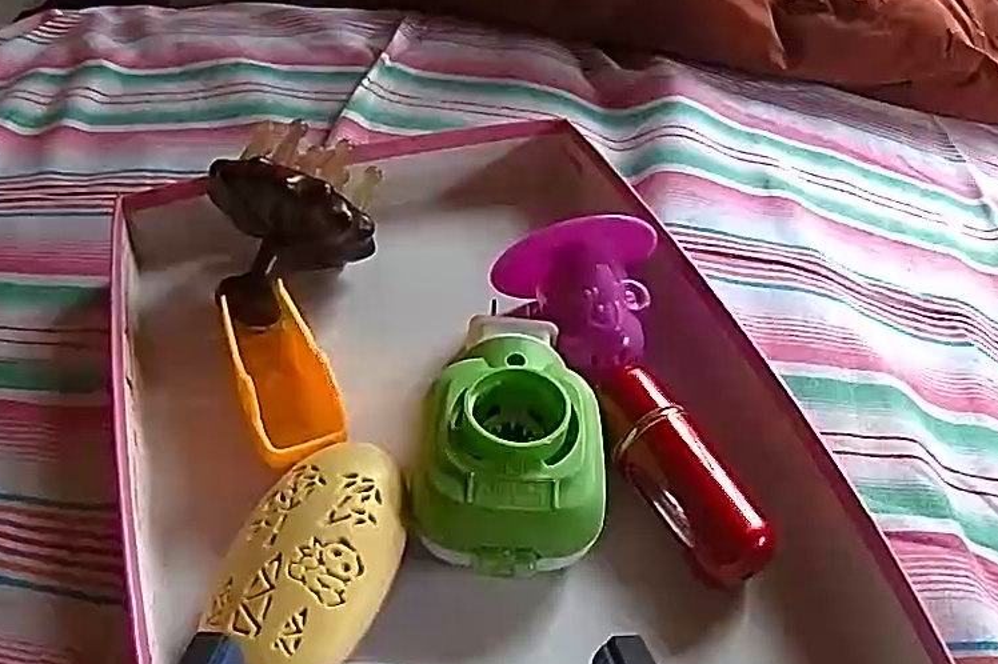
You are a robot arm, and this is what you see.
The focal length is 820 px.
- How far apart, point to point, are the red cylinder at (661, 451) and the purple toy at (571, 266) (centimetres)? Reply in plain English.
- The distance of the red cylinder at (661, 451) from the purple toy at (571, 266) is about 6.5 centimetres.
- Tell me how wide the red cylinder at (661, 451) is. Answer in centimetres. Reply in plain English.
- Side to side, the width of the red cylinder at (661, 451) is about 2.2 centimetres.
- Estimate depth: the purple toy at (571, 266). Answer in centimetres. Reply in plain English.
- Along the camera's viewing axis, the purple toy at (571, 266) is 24.6 centimetres out.
